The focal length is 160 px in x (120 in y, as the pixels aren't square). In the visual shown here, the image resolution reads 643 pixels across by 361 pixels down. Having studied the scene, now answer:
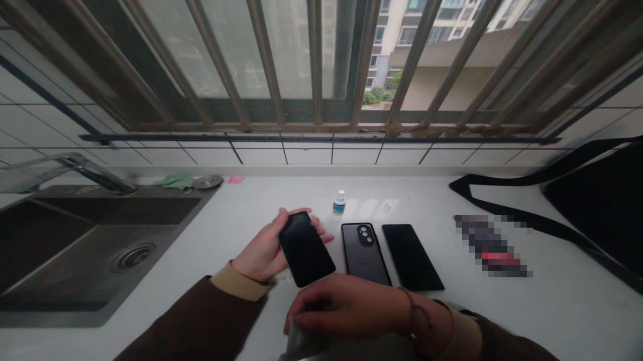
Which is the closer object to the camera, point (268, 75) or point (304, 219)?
point (304, 219)

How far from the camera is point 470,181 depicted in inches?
21.16

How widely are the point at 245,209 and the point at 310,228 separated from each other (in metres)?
0.364

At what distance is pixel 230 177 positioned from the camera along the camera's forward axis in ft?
1.802

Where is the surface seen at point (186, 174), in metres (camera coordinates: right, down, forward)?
(-0.452, -0.032, 0.523)

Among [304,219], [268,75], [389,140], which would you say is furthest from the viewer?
[389,140]

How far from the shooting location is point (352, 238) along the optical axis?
0.371m

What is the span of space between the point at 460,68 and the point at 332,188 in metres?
0.481

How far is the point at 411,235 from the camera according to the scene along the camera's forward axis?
1.226ft

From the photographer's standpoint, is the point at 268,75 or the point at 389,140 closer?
the point at 268,75

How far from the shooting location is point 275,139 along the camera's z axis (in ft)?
1.509

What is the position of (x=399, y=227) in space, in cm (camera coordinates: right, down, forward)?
(17.7, 15.0, 39.1)

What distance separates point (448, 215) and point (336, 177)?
1.132 feet

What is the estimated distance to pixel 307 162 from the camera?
1.766ft

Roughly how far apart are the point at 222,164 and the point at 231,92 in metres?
0.288

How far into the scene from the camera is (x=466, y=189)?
0.520 metres

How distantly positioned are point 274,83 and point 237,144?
237 mm

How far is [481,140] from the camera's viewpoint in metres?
0.472

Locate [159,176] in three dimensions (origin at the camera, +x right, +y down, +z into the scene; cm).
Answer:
(-52.7, -2.0, 50.8)

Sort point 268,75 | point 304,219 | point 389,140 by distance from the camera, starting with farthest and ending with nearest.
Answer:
point 389,140 → point 268,75 → point 304,219

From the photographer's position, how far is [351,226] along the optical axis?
15.50 inches

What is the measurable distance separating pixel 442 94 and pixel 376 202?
39.3cm
